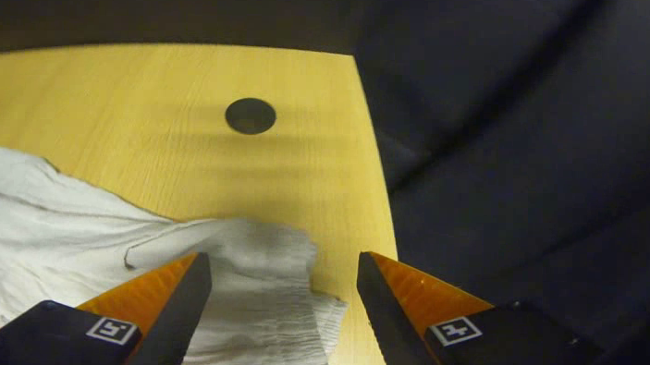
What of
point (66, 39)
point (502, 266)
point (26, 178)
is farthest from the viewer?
point (502, 266)

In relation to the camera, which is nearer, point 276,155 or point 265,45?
point 276,155

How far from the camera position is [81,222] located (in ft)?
0.62

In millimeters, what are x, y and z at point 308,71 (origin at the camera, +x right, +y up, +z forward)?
(-18, 154, 341)

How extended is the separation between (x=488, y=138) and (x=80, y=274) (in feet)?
1.66

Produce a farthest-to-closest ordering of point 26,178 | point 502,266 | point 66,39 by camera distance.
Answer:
point 502,266 → point 66,39 → point 26,178

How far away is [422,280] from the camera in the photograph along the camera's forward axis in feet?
0.39

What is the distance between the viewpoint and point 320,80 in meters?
0.34

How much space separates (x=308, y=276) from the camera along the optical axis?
0.723 ft

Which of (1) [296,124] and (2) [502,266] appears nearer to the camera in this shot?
(1) [296,124]

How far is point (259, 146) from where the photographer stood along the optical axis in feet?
0.91

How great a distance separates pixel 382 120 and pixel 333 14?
0.21 meters

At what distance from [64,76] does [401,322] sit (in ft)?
1.47

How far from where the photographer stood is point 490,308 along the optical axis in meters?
0.09

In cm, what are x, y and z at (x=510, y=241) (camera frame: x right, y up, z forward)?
(31.6, -12.7, 42.4)

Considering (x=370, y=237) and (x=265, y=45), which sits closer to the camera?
(x=370, y=237)

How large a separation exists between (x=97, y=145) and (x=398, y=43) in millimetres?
379

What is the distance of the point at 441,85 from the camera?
0.37m

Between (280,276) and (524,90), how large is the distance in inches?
15.03

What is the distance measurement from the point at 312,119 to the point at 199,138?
11.9 cm

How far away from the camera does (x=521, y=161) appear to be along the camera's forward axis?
367mm

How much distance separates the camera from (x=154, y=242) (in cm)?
19.9

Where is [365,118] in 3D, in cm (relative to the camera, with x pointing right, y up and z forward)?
(4.7, 7.9, 32.3)
